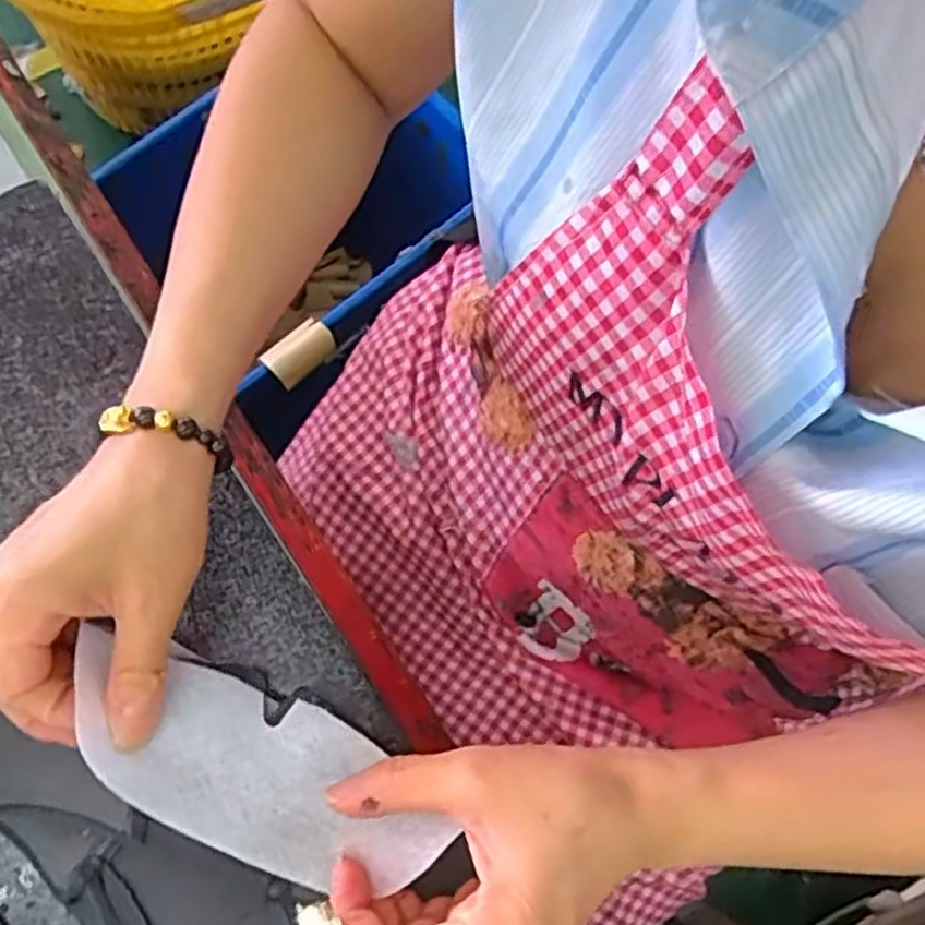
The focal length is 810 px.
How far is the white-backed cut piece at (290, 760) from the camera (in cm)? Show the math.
Opposite edges: (72, 669), (460, 834)
Real size ≈ 16.2 cm
Size in pixels = √((460 − 72)² + (834 − 669)²) = 422 px
Depth = focal length × real size / size in pixels = 810 × 16.2 / 422 = 31.1 cm
